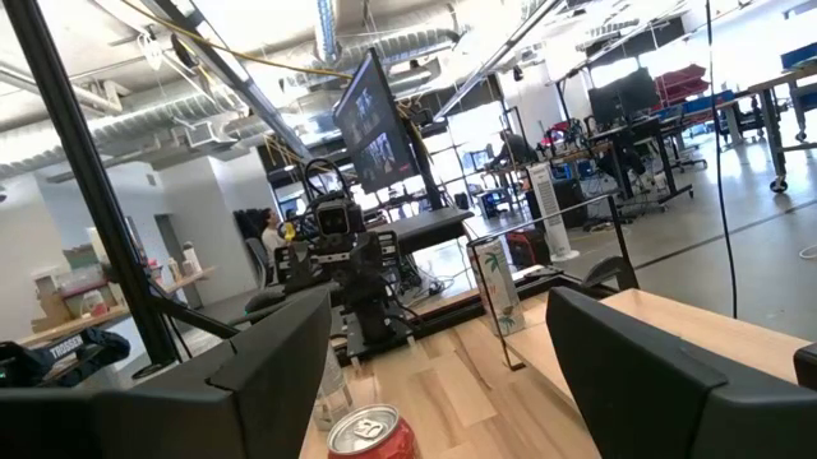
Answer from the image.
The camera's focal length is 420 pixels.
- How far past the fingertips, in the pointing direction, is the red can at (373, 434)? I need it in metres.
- 0.121 m.
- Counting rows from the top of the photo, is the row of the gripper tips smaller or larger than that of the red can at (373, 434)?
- Smaller.
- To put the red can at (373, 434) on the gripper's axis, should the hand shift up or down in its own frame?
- Down.
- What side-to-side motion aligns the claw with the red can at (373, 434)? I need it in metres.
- Left: 0.033 m.
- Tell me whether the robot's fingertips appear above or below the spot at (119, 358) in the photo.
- Above.
